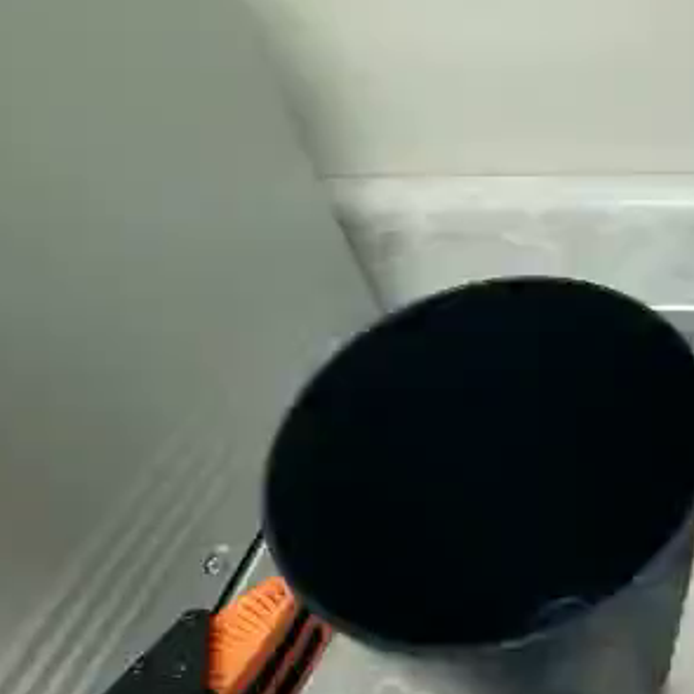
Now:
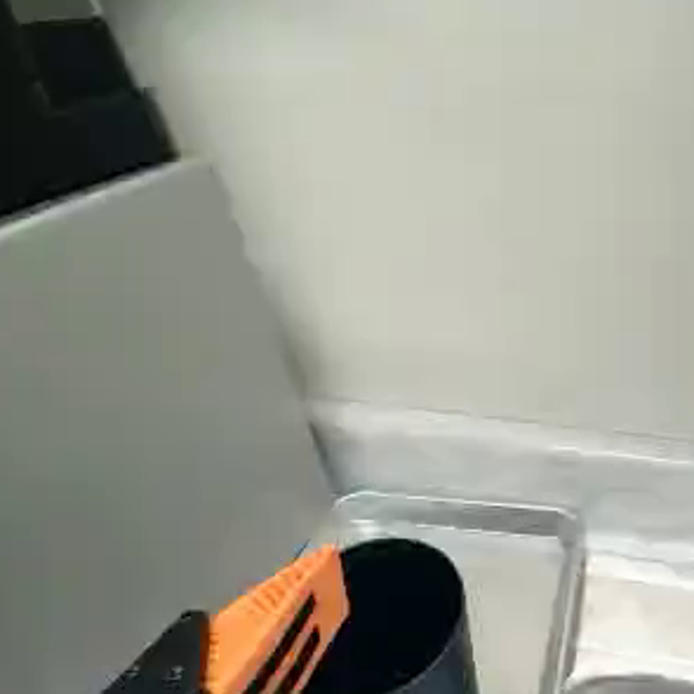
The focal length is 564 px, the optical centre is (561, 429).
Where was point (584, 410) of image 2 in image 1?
out of view
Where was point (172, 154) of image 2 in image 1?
out of view
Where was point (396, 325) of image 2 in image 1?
[442, 14]
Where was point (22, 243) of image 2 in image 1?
out of view
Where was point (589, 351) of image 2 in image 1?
out of view
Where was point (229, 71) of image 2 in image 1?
out of view
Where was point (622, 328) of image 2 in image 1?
out of view
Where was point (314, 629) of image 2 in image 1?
on the gripper
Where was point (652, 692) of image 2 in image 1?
out of view
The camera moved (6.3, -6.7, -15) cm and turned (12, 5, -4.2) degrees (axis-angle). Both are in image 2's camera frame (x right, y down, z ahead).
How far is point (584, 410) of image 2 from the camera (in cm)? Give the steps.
Match in image 1: out of view, so can't triangulate
Estimated depth ≈ 48.1 cm
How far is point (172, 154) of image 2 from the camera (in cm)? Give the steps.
Match in image 1: out of view, so can't triangulate
Estimated depth ≈ 32.5 cm
